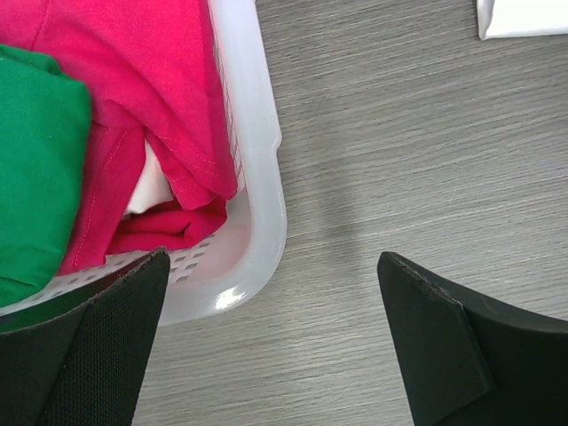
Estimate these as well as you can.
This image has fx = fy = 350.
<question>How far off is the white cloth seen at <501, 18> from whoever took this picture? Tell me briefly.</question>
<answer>The depth is 21.7cm.</answer>
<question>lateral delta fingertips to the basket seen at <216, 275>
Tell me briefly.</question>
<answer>2.5cm to the left, approximately.</answer>
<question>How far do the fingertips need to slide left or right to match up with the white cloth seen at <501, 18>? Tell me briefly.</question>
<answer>14.2cm to the right, approximately.</answer>
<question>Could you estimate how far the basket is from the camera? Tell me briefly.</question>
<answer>Close to 14.5cm.</answer>
